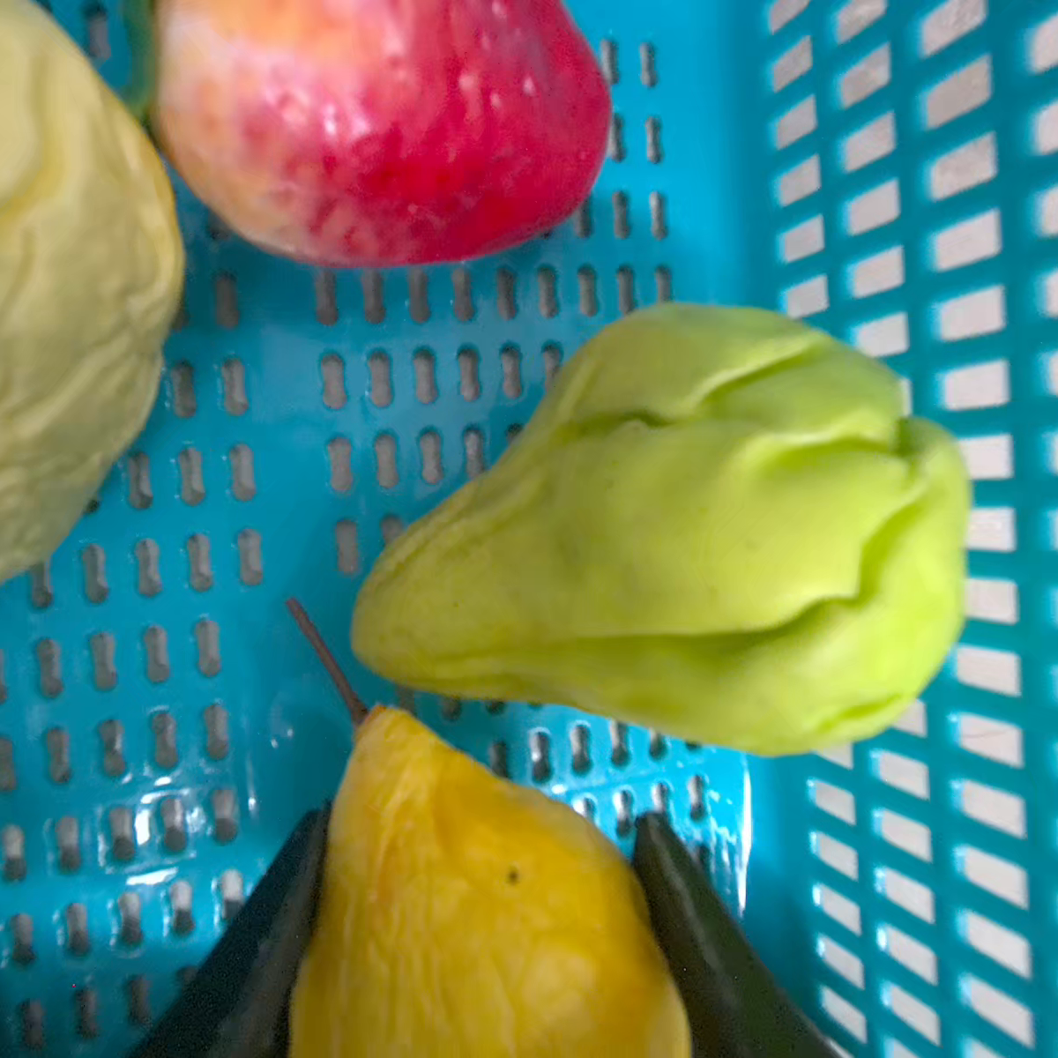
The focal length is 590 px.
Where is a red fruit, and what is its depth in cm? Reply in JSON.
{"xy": [382, 134], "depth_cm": 7.4}
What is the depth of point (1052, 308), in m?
0.083
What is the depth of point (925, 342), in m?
0.098
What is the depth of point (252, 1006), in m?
0.060
